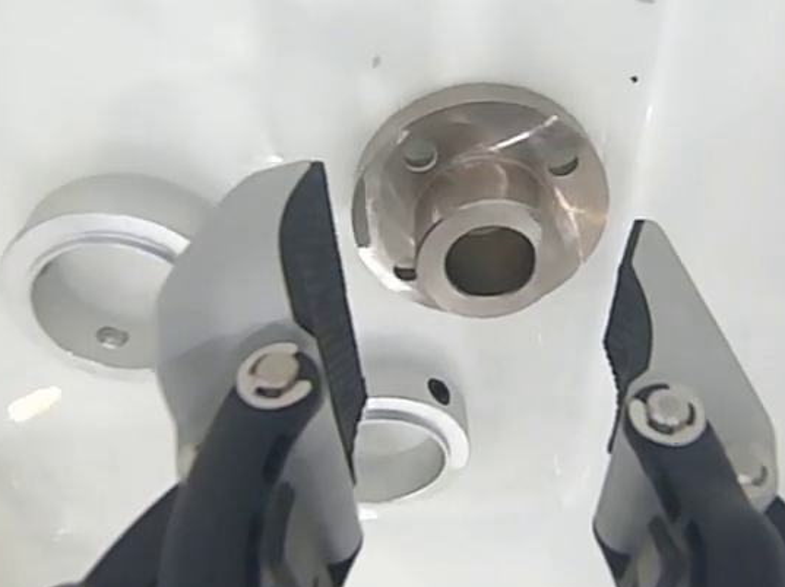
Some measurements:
Estimate the brownish metal flanged hub's real width, not how big it looks in the image. Round it.
~5 centimeters
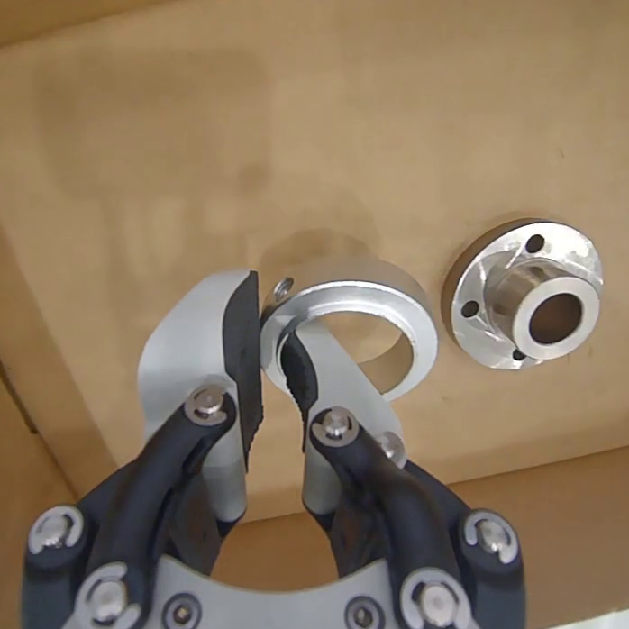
Estimate the flanged hub's real width, not how big it looks in the image. Round it.
~6 centimeters
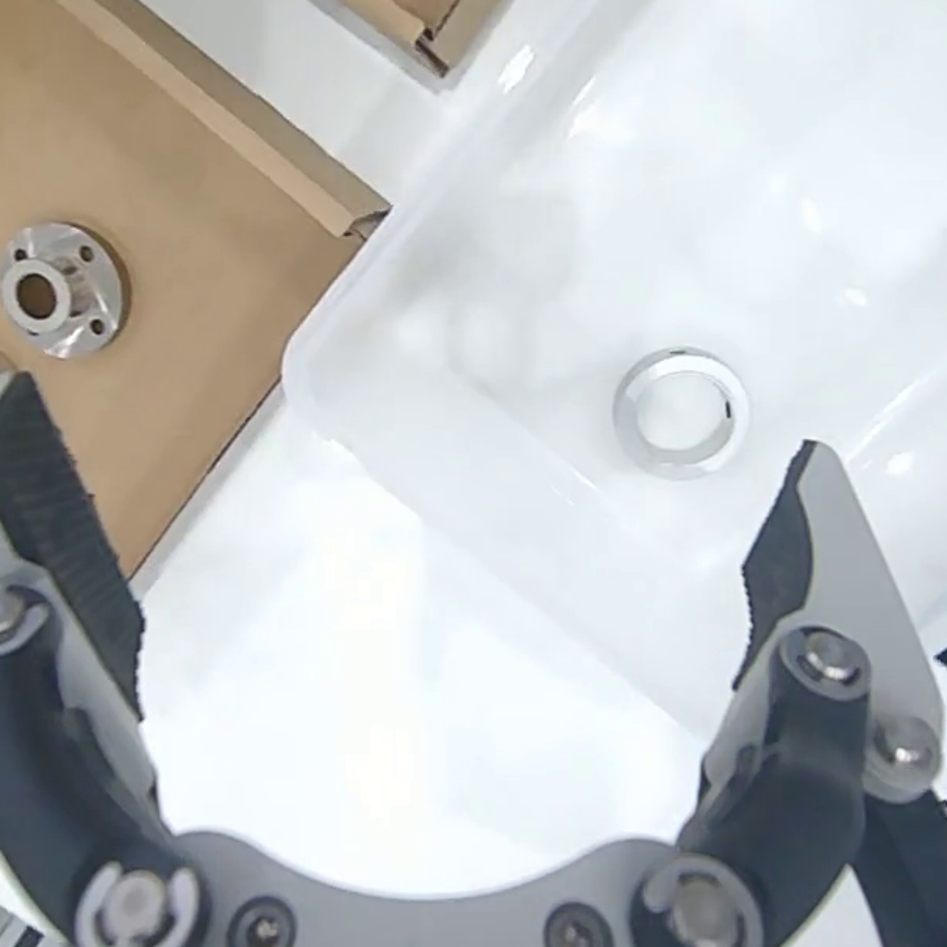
Estimate the metal flange's real width, not how big it looks in the image. Round it.
~5 centimeters
